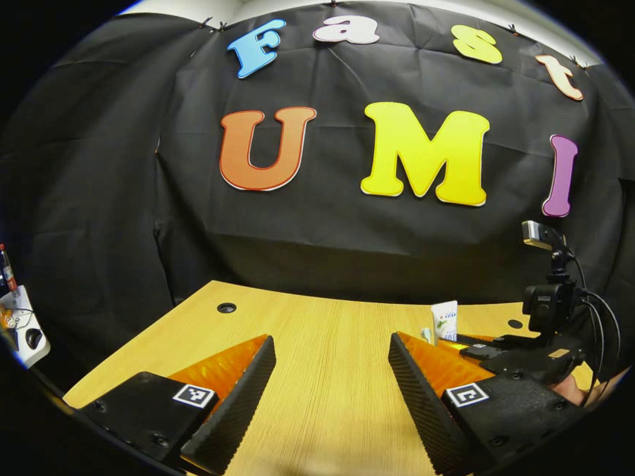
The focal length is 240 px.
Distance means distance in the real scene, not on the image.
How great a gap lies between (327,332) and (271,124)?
61.5 centimetres

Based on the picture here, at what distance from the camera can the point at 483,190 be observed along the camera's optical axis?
0.495 metres

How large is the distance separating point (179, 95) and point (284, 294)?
0.817 meters

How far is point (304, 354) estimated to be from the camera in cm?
40.7

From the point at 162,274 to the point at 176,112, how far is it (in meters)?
0.574

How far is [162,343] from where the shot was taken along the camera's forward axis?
0.362m

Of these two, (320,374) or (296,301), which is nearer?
(320,374)

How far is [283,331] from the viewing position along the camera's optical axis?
18.85 inches

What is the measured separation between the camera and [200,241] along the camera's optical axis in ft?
2.152

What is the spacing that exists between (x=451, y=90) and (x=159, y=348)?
3.237 ft

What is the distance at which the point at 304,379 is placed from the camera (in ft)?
1.113

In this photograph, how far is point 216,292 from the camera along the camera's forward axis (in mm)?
613

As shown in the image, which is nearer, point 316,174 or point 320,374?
point 320,374

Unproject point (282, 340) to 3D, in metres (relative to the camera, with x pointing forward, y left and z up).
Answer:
(0.448, 0.076, -0.242)

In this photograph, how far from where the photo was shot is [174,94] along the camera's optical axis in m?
0.536

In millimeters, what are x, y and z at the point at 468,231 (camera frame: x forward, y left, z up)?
(530, -397, 22)
